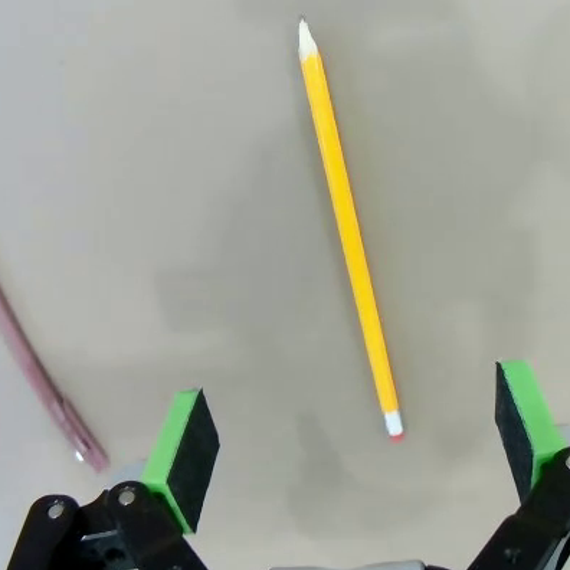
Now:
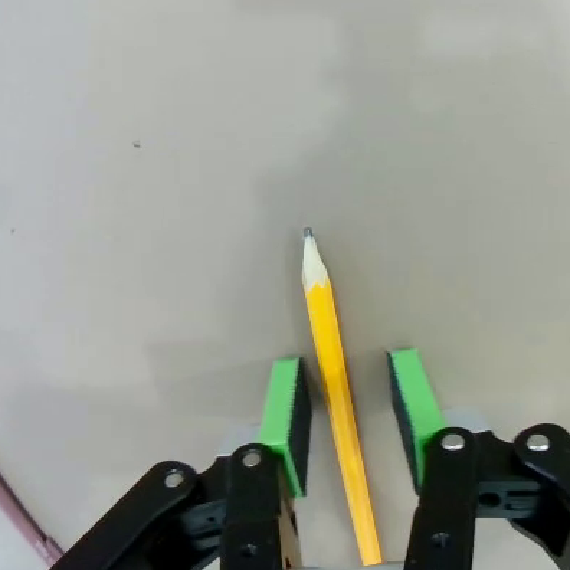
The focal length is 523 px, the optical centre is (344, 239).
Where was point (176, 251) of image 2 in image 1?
[199, 51]
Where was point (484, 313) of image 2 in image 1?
[442, 79]
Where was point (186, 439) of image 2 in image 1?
[203, 232]
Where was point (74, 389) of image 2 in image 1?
[103, 201]
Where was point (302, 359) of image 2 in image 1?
[302, 131]
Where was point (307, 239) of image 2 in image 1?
[301, 24]
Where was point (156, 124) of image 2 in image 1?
out of view
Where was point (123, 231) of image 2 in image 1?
[156, 42]
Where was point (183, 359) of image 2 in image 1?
[203, 146]
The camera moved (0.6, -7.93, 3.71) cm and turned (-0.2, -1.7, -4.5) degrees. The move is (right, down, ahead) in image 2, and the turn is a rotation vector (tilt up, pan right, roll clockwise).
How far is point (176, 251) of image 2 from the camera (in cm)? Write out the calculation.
In image 1: (199, 51)
Lens distortion: too large to triangulate
Estimated depth ≈ 14.9 cm
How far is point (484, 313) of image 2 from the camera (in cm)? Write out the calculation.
In image 1: (442, 79)
Lens distortion: too large to triangulate
Estimated depth ≈ 15.0 cm
